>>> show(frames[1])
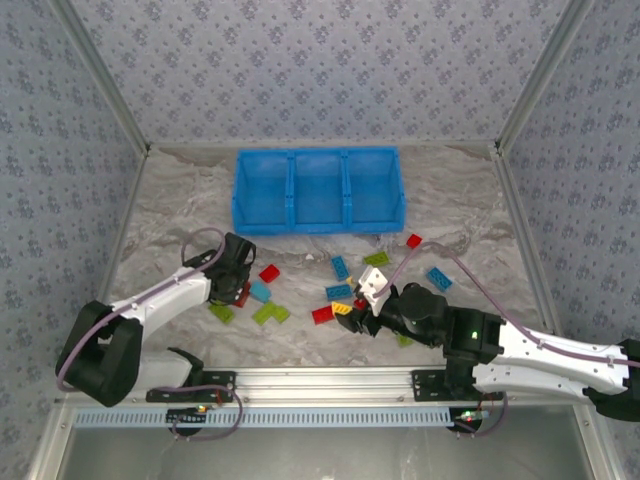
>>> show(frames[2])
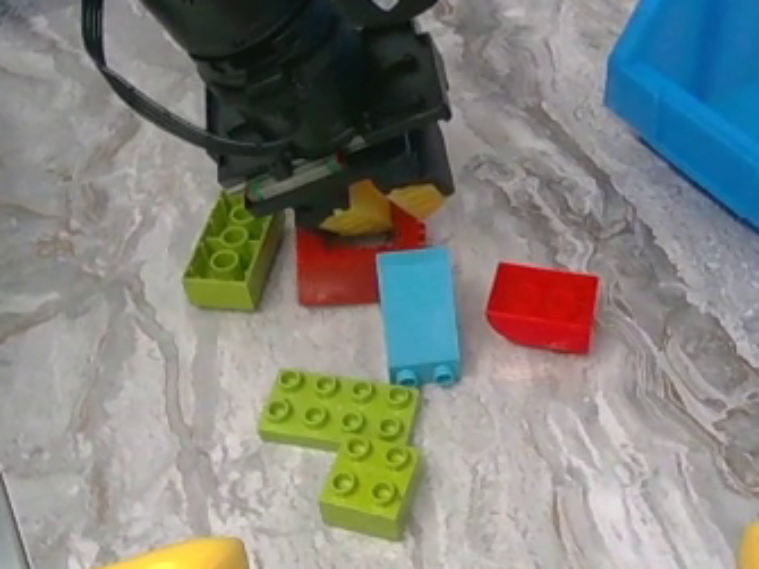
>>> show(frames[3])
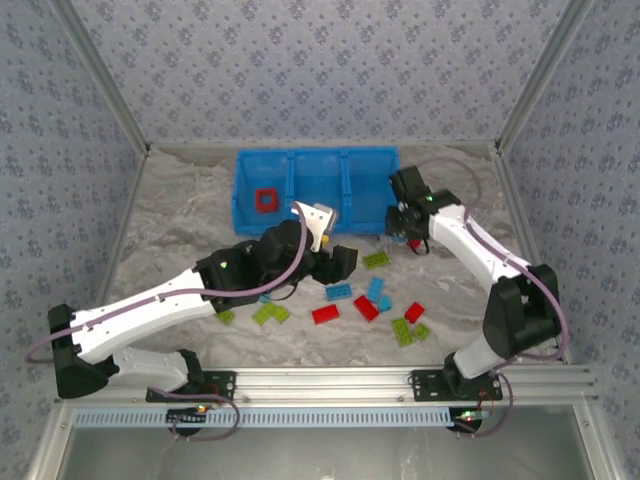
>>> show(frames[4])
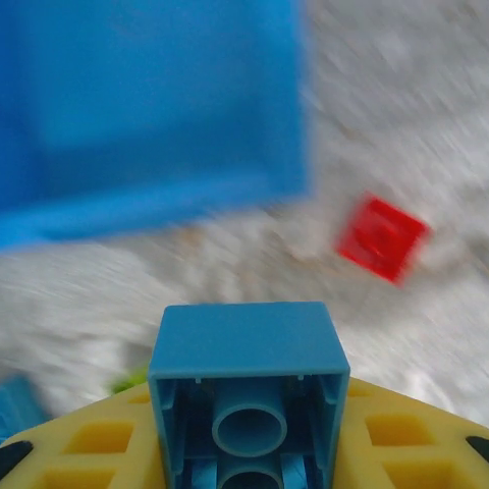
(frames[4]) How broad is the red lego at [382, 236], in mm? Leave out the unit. 34
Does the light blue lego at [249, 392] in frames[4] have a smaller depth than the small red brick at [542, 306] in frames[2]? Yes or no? Yes.
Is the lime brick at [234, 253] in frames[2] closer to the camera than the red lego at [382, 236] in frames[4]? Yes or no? No.
